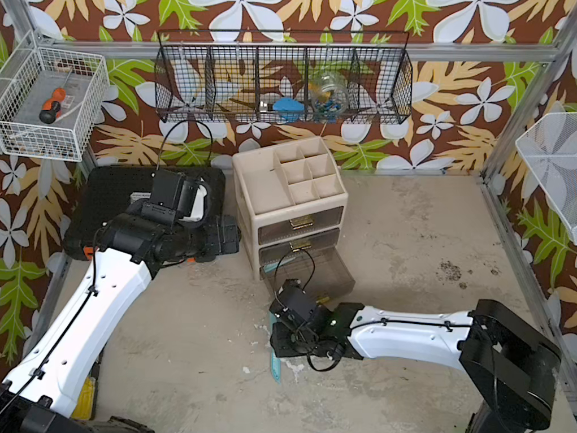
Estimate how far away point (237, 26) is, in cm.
92.7
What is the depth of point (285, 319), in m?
0.698
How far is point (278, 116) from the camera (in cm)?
94.1
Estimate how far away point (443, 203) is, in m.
1.190
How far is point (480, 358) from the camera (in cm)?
46.1
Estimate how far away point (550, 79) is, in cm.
99.7
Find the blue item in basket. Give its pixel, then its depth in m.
(288, 107), 0.969 m
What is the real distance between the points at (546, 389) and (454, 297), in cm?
53.7
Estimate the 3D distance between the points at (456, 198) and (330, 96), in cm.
50.3
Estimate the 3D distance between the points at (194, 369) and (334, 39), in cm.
79.8
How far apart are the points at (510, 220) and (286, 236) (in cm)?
73.1
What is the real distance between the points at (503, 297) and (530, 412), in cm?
59.0
